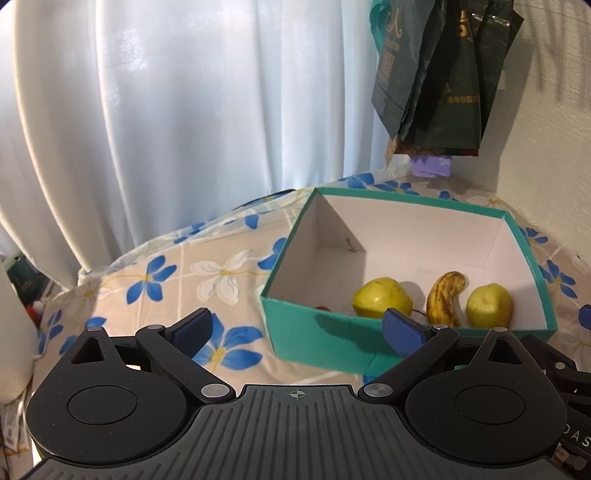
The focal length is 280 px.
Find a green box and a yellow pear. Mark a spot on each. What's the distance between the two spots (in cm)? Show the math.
Green box: pixel (349, 237), depth ≈ 41.6 cm
Yellow pear: pixel (382, 294), depth ≈ 28.6 cm
Difference in the image plane ≈ 6.5 cm
Depth difference = 41.6 - 28.6 = 13.0 cm
Total distance = √(difference in the image plane² + depth difference²) = √(6.5² + 13.0²) = 14.5 cm
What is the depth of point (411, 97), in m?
0.35
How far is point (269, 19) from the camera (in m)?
0.38
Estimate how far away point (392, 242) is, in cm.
39.8
